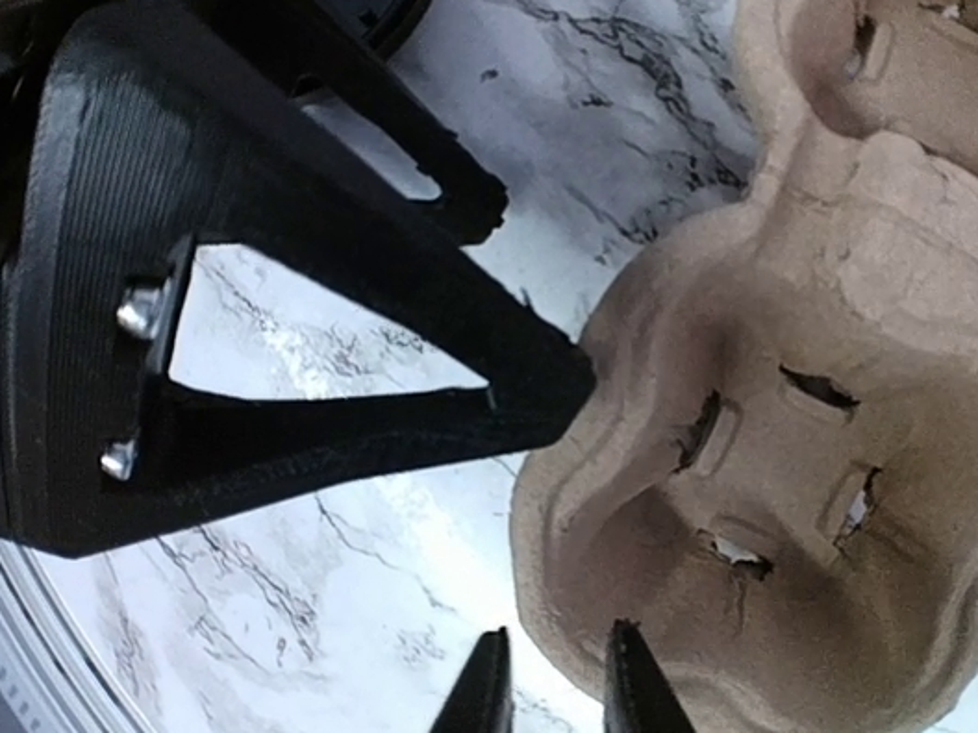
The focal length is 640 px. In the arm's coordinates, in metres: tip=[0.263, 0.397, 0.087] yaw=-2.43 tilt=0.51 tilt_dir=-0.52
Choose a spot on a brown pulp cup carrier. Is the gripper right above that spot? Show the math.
Brown pulp cup carrier: pixel (808, 478)
Where the gripper would land: (576, 612)
Offset right in the picture ≈ 0.051 m
Offset up in the picture ≈ 0.018 m
Picture right, in the arm's axes = (cos(yaw), sin(yaw)) = (cos(-2.43), sin(-2.43)) = (-0.757, -0.653)
Picture up, in the arm's axes = (-sin(yaw), cos(yaw)) = (0.653, -0.757)
Move = offset right × picture right + offset up × picture up = 0.051 × (-0.757, -0.653) + 0.018 × (0.653, -0.757) = (-0.027, -0.047) m
Target = tip + move = (0.263, 0.397) + (-0.027, -0.047) = (0.236, 0.350) m
Length of the move = √((-0.027)² + (-0.047)²) = 0.054 m
Lined up (within 0.02 m)? 0.054 ≥ 0.02, so no
